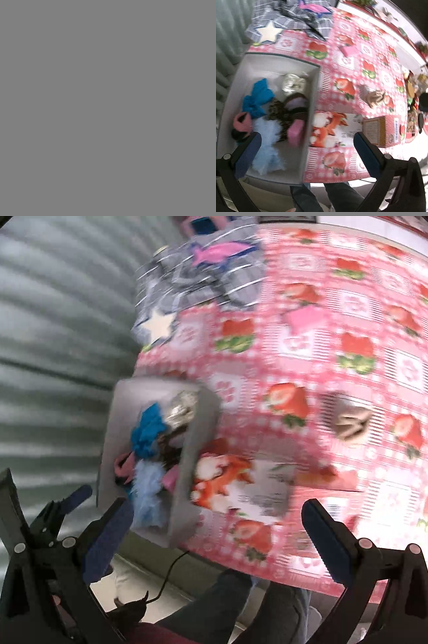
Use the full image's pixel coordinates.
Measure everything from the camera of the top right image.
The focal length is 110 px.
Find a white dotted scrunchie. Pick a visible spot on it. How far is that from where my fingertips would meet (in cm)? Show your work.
Where the fingertips would meet: pixel (307, 130), depth: about 13.1 cm
White dotted scrunchie: pixel (293, 84), depth: about 29.5 cm
Forward = object depth - fingertip depth = 29.5 - 13.1 = 16.4 cm
Right of the fingertips: about -3.8 cm
Down from the fingertips: about -8.1 cm
Distance = sqrt(forward^2 + right^2 + down^2) = sqrt(16.4^2 + (-3.8)^2 + (-8.1)^2) = 18.7 cm
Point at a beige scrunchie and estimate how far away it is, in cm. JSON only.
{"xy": [375, 96], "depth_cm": 31.7}
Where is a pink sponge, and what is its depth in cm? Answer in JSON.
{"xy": [349, 51], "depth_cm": 39.1}
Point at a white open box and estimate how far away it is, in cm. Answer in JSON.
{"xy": [246, 72], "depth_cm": 28.0}
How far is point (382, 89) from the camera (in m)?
0.41
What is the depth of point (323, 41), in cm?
40.8
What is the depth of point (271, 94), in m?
0.29
